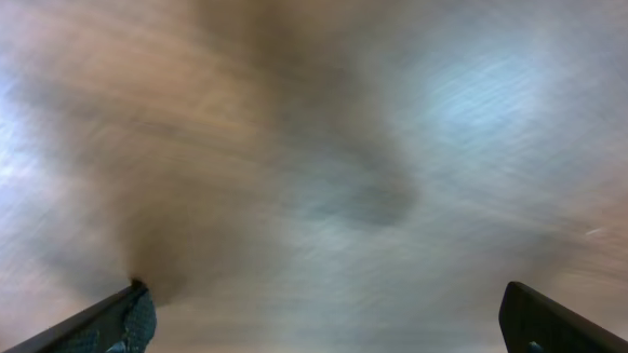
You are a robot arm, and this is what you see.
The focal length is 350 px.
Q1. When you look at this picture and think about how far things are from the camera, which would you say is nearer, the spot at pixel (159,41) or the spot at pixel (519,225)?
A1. Should be the spot at pixel (159,41).

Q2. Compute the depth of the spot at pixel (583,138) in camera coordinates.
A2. Around 10.2 centimetres.

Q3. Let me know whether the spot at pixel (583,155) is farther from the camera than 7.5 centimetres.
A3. Yes.

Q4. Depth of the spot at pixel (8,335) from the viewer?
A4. Looks like 9.7 centimetres.

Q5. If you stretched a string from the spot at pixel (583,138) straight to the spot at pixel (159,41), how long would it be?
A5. Estimated: 11.6 centimetres.

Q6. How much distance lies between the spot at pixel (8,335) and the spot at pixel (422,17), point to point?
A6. My estimate is 13.2 centimetres.

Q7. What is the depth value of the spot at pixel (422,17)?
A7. Roughly 7.0 centimetres.

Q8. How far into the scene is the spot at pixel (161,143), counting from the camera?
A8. It's about 7.3 centimetres away.

